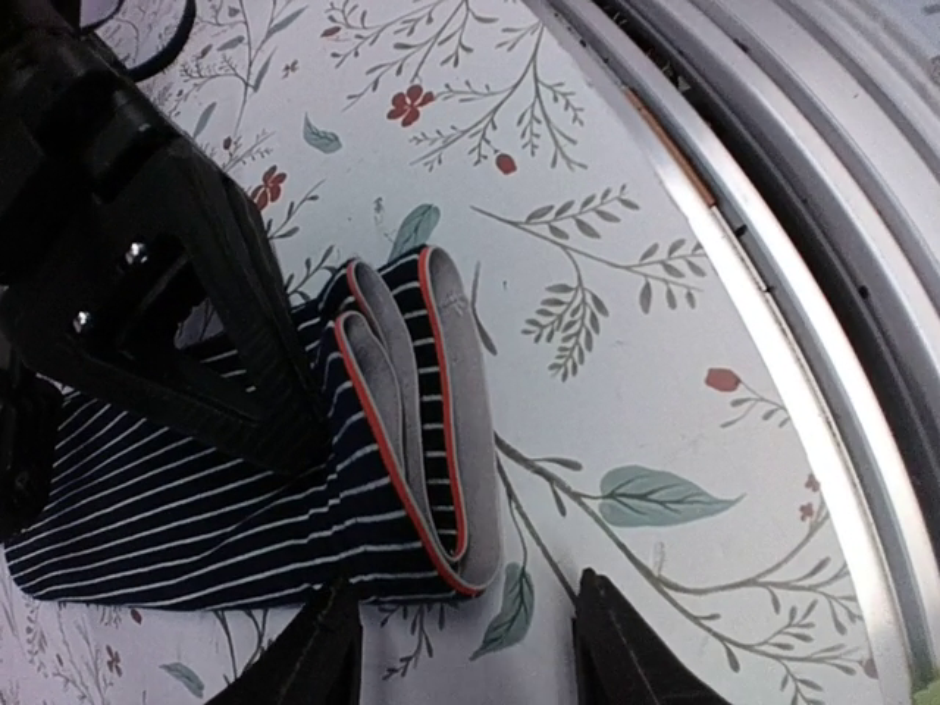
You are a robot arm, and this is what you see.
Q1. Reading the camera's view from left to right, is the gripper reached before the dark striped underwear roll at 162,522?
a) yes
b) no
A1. b

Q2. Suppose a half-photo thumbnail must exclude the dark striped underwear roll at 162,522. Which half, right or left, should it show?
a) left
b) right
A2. b

